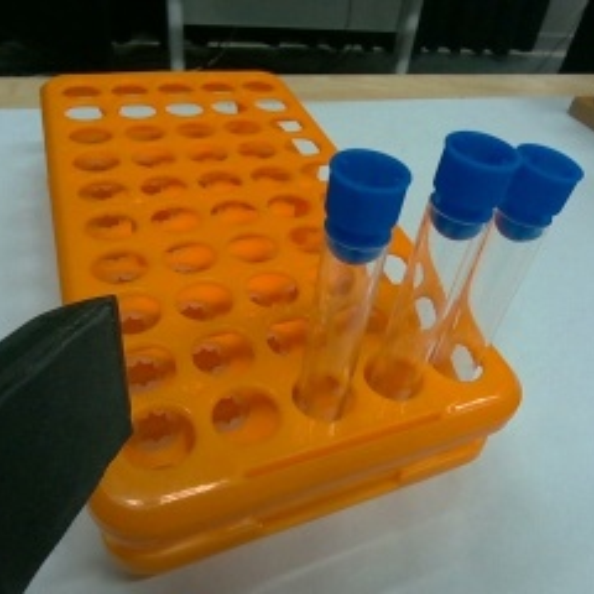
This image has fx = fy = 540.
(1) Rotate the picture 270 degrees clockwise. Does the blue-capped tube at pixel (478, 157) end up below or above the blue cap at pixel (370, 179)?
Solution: above
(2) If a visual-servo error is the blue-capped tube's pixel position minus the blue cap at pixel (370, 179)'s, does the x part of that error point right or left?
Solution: right
